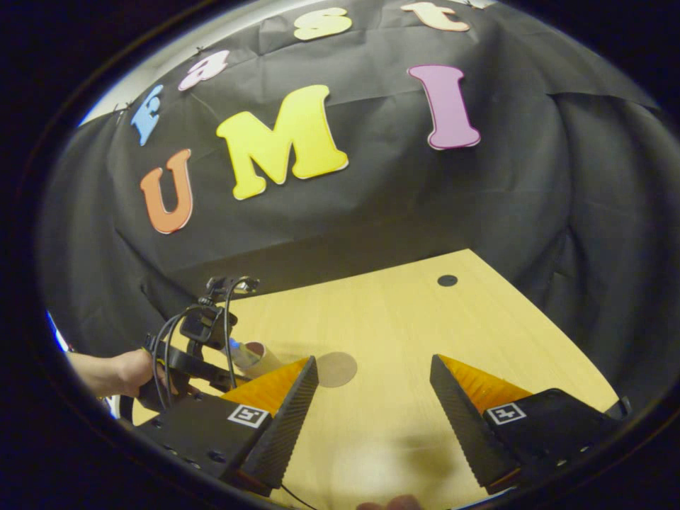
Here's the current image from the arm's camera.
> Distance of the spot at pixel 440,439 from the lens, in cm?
20.0 cm
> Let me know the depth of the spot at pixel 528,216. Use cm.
58.2 cm
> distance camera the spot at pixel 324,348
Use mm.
463 mm
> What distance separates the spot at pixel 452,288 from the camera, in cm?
52.8 cm
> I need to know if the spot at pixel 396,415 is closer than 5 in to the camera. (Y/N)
N
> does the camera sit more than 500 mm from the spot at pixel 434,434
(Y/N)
N
